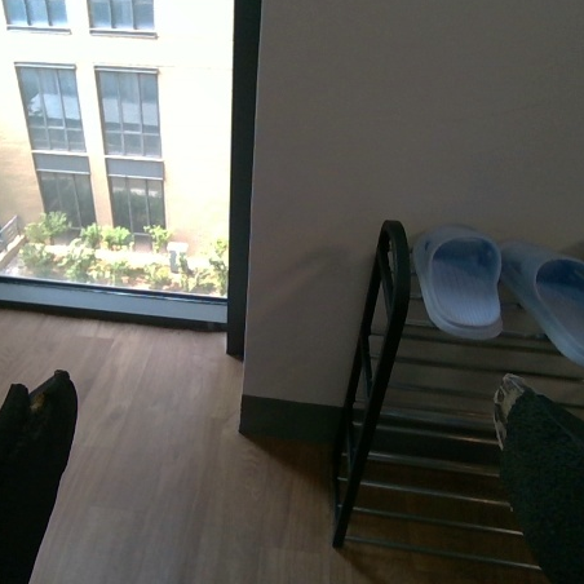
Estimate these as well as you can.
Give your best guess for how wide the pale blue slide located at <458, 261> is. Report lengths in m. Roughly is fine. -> roughly 0.09 meters
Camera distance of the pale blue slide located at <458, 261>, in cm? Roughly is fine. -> roughly 62 centimeters
